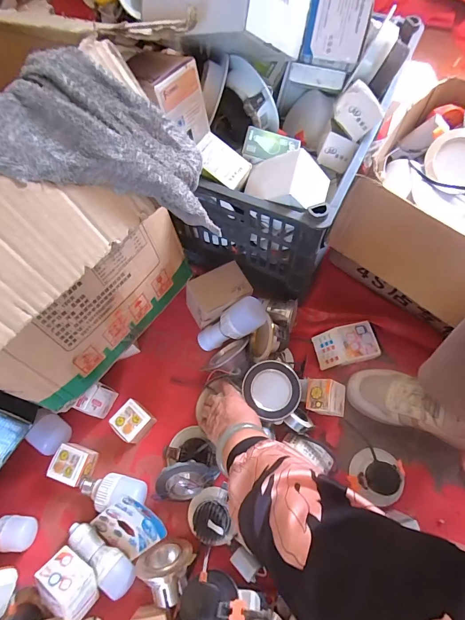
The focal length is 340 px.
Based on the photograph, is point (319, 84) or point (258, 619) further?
point (319, 84)

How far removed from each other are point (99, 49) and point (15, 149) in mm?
132

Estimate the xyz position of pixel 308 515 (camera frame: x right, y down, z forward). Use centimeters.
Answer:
(5.9, 16.0, 26.5)

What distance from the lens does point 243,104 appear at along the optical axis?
53.5 centimetres

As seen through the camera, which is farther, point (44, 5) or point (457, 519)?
point (44, 5)

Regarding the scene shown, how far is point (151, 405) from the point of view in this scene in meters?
0.636

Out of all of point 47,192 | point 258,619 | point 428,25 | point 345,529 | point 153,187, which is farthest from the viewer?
point 428,25

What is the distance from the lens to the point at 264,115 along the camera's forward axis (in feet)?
1.796

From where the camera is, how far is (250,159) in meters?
0.507

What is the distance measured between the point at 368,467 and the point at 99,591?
1.491ft

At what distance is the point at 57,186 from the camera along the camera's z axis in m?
0.308

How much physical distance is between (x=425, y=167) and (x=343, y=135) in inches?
5.66

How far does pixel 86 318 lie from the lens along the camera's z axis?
44.7 cm

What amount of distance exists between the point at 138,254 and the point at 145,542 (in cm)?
43.6

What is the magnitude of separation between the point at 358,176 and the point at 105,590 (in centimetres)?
70.6

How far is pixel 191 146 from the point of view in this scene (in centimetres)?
37.4

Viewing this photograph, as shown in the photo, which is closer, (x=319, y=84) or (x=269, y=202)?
(x=269, y=202)

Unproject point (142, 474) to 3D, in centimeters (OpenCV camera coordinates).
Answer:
(-15.8, 28.8, 59.5)

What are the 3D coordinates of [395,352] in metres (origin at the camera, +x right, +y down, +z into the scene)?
(0.307, 0.080, 0.641)

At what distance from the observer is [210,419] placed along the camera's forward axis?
51.5 cm

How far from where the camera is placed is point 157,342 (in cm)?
70.2

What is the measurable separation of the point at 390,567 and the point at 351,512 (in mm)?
55

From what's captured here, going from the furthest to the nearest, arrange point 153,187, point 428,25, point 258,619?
point 428,25 → point 258,619 → point 153,187
